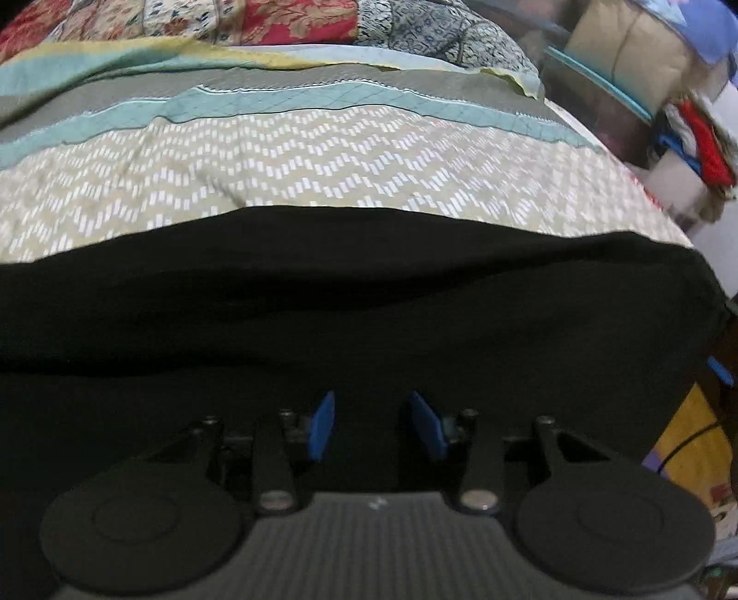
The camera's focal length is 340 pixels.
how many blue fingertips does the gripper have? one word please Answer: two
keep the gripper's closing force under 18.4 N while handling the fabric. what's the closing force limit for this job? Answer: the closing force has to stay under 18.4 N.
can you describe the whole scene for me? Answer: a large black piece of fabric is spread over the near edge of a bed with a beige and white zigzag cover trimmed in teal and grey. behind it there's some floral and paisley bedding, and the right side has a blurry clutter of household stuff. the gripper's fingers show at the bottom.
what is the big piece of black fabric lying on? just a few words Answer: a bed with a patterned cover
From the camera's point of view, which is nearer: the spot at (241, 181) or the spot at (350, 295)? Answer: The spot at (350, 295).
